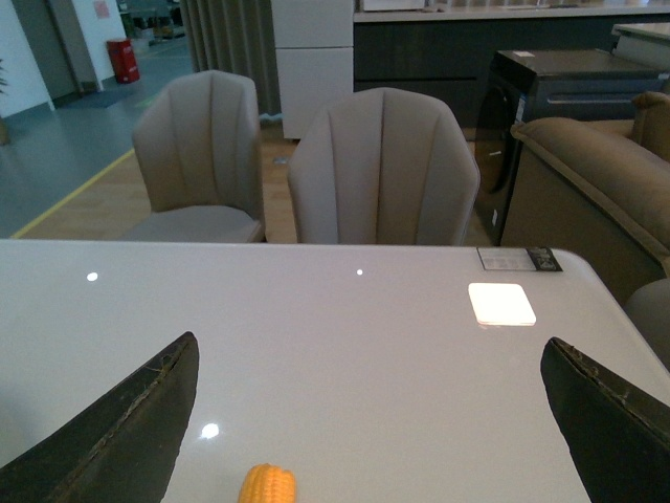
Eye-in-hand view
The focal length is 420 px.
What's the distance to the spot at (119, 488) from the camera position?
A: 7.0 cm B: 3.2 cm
A

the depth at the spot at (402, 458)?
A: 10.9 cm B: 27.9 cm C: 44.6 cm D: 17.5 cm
C

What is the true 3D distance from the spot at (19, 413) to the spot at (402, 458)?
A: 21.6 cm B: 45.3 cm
B

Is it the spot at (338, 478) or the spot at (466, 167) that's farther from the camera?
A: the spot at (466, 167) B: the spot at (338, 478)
A

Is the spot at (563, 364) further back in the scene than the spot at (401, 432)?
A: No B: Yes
A

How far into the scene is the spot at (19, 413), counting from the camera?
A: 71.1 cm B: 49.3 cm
B

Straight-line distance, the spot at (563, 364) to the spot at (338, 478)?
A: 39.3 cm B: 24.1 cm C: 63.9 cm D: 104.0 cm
A

